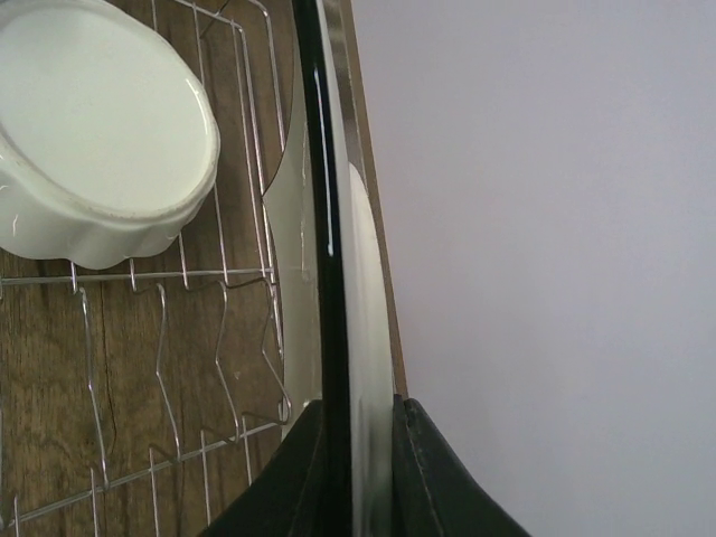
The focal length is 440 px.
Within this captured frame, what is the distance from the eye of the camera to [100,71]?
20.8 centimetres

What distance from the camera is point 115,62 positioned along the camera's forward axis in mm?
215

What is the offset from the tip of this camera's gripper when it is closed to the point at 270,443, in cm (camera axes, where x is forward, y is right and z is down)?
(23.5, -6.7, 9.8)

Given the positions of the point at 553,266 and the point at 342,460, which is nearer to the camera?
the point at 342,460

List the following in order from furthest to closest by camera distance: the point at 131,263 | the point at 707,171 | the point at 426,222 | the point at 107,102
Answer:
the point at 426,222, the point at 707,171, the point at 131,263, the point at 107,102

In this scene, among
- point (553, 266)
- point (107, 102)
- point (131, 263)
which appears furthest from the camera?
point (553, 266)

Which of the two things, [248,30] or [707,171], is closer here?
[707,171]

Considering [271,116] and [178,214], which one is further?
[271,116]

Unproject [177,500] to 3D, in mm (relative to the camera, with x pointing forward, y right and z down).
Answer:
(273, -113, 147)

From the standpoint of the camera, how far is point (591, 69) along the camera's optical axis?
0.341m

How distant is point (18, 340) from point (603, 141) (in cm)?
41.0

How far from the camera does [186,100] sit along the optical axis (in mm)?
240

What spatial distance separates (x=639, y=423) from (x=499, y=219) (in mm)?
195

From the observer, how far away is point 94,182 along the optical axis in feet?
0.650

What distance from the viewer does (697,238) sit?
0.302 m

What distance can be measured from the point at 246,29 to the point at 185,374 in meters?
0.292

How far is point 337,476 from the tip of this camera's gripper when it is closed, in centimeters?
2.5

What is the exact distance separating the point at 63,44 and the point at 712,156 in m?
0.390

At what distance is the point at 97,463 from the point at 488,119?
0.396m

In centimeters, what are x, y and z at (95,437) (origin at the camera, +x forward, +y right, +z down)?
(24.6, -14.8, 9.7)

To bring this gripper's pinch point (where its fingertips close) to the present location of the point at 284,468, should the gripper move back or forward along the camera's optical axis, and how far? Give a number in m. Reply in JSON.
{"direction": "back", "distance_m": 0.032}

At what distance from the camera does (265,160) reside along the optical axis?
369mm

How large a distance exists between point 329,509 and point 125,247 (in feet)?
0.657

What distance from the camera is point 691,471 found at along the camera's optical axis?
0.309 meters

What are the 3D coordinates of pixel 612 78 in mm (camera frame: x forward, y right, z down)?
(332, 197, -146)

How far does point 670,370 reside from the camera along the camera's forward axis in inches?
12.39

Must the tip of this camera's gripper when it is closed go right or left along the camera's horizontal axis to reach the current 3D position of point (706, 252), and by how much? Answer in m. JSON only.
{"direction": "right", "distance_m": 0.241}
